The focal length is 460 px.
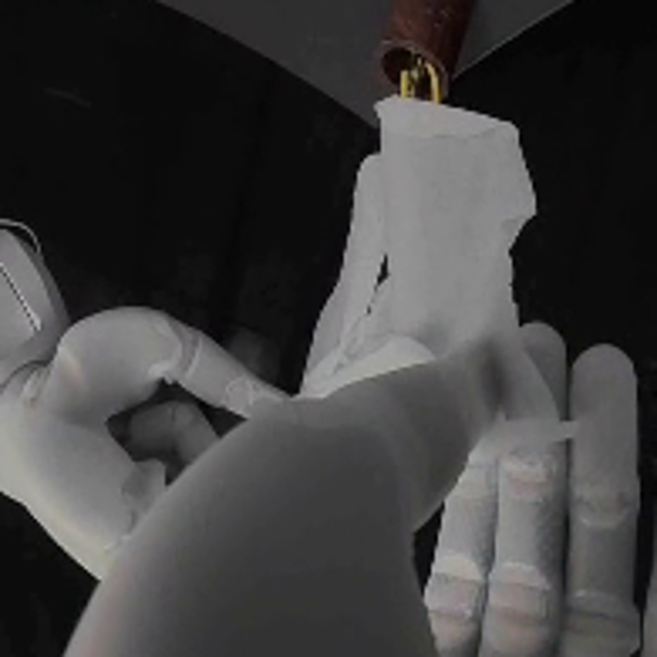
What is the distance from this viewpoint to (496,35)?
1.585ft

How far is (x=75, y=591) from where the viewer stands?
1.010m

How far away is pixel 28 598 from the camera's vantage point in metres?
0.961

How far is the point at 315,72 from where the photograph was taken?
27.58 inches

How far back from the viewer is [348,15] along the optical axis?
57.3cm

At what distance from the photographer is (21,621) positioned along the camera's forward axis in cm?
95.1

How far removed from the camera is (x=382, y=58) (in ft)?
1.536

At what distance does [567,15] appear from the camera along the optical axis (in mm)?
412
